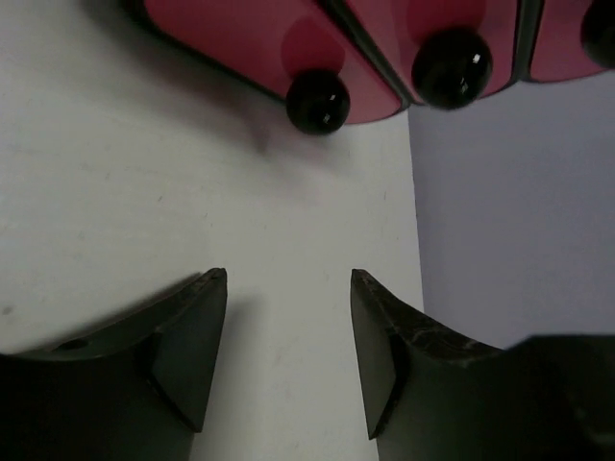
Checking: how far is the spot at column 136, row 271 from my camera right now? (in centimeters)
12.4 centimeters.
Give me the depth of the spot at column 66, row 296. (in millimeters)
103 millimeters.
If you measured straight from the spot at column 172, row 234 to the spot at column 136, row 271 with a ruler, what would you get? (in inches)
0.8 inches.
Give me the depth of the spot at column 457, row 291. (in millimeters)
571 millimeters.
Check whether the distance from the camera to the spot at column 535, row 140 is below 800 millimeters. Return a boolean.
True
